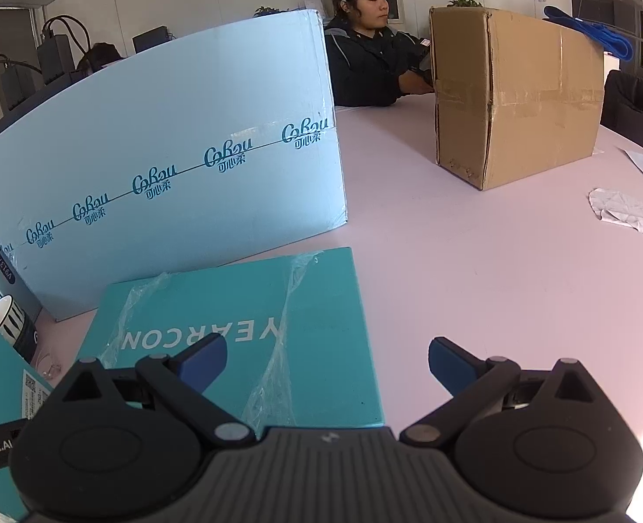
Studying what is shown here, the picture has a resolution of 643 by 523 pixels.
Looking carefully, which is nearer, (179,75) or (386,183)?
(179,75)

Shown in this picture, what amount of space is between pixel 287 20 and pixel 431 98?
0.840 meters

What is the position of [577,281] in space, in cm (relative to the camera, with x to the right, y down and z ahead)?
(28.9, 2.3, 28.4)

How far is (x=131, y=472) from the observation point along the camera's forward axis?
40mm

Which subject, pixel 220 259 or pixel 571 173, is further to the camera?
pixel 571 173

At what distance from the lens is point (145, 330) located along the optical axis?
28.7 centimetres

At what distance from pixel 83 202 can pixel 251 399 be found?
0.910 ft

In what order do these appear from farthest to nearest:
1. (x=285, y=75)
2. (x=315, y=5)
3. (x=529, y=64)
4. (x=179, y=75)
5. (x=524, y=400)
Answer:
(x=315, y=5) > (x=529, y=64) > (x=285, y=75) > (x=179, y=75) > (x=524, y=400)

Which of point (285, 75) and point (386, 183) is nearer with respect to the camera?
point (285, 75)

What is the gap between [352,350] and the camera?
9.51 inches

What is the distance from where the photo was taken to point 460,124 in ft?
1.404

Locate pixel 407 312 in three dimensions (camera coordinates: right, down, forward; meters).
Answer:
(0.081, 0.049, 0.301)

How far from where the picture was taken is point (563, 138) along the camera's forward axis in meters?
0.445

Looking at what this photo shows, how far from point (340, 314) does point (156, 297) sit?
199 mm

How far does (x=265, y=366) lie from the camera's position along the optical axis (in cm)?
24.1

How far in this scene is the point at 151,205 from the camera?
319mm

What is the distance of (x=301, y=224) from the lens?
15.75 inches

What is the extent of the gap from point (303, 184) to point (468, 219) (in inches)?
8.64

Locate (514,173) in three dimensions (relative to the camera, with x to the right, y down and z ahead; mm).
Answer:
(311, -142, 446)

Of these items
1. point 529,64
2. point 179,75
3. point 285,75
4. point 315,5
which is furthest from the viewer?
point 315,5

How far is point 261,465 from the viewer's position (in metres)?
0.047

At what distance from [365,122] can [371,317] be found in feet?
2.043

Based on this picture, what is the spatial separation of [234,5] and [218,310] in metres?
3.793
